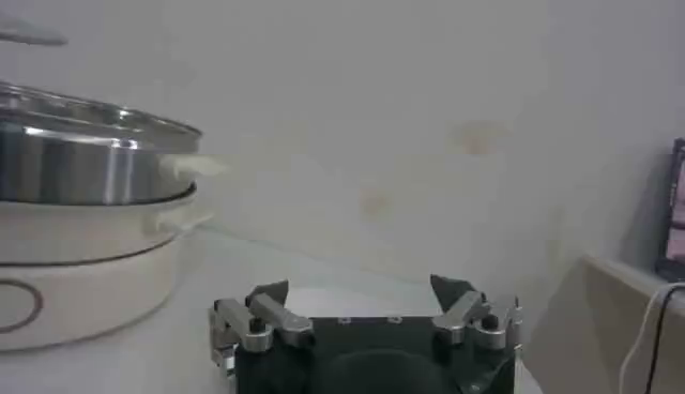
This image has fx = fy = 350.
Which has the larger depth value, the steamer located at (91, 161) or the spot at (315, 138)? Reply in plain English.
Comparing how far the steamer located at (91, 161) and the spot at (315, 138) are from the camera, the farther is the spot at (315, 138).
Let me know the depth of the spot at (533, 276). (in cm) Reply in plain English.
Looking through the camera, the spot at (533, 276) is about 71.0 centimeters away.
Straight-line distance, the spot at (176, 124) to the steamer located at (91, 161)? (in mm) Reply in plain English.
Measured in 3D, the distance from the spot at (176, 124) to the steamer located at (91, 161) is 206 millimeters.
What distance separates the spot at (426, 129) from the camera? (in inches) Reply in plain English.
The spot at (426, 129) has a depth from the camera of 26.3 inches.
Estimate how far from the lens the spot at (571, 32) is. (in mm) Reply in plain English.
The spot at (571, 32) appears at a camera distance of 625 millimeters.
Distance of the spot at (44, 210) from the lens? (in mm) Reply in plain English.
The spot at (44, 210) is at a depth of 289 millimeters.
